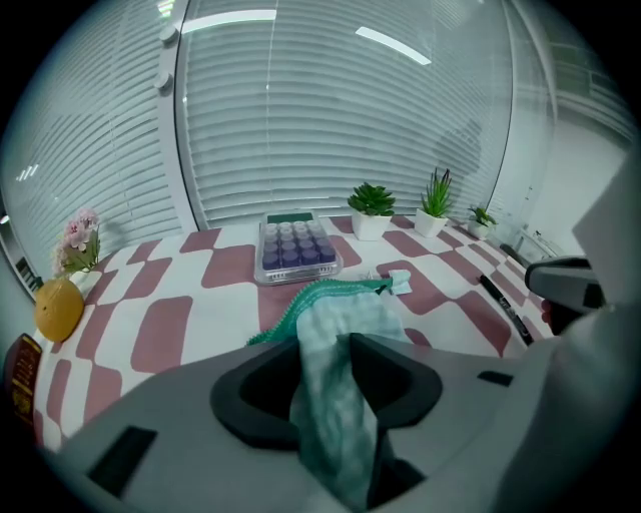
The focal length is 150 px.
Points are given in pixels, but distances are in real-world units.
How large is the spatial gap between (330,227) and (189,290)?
0.755ft

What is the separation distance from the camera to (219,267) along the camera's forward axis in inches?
6.90

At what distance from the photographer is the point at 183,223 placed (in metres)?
0.225

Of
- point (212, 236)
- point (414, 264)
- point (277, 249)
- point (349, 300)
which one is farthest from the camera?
point (212, 236)

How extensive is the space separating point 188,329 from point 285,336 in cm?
10.0

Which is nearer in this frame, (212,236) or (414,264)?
(414,264)

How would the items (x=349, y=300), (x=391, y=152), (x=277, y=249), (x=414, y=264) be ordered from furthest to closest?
(x=391, y=152) > (x=414, y=264) > (x=277, y=249) > (x=349, y=300)

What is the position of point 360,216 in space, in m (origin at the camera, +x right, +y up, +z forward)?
(0.055, 0.061, 0.211)

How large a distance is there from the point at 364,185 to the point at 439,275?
0.563 ft

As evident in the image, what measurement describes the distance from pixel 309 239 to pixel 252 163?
19.6 centimetres

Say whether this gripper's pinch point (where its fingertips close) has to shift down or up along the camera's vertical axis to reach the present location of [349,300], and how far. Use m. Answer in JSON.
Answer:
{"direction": "up", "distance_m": 0.022}

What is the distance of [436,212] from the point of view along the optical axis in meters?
0.245

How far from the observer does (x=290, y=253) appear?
157 millimetres

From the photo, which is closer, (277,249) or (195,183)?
(277,249)

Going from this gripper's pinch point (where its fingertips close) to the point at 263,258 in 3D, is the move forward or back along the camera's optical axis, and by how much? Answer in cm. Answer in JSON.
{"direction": "forward", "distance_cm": 4.3}

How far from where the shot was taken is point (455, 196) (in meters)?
0.433

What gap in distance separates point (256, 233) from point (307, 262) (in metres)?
0.140

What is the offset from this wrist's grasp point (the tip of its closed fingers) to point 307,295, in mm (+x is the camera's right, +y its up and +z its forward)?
(-18, 26, 0)

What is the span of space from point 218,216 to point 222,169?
0.096m

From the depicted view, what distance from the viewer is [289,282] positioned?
0.149m

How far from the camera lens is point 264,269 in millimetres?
146

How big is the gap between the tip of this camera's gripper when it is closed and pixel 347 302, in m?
0.023

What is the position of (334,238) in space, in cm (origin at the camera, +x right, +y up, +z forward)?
(2.0, 3.2, 24.1)

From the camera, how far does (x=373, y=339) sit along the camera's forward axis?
0.288 feet

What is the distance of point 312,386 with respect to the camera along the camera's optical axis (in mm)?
79

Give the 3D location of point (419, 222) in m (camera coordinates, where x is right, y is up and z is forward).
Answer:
(0.198, 0.073, 0.273)

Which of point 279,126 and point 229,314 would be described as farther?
point 279,126
